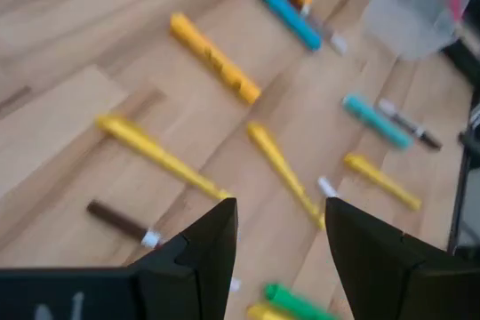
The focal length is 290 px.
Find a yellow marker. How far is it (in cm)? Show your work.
Location: (185, 30)
Edges: (171, 17), (256, 99)
Apparent size = sqrt((256 - 171)**2 + (99 - 17)**2) = 118 px
True size ~ 12.1 cm
Depth = focal length * true size / apparent size = 290 * 12.1 / 118 = 29.7 cm
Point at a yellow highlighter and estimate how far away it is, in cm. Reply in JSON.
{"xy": [358, 164], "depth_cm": 35.9}
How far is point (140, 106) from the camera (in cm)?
26.3
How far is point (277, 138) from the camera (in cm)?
32.4
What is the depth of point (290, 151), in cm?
32.6
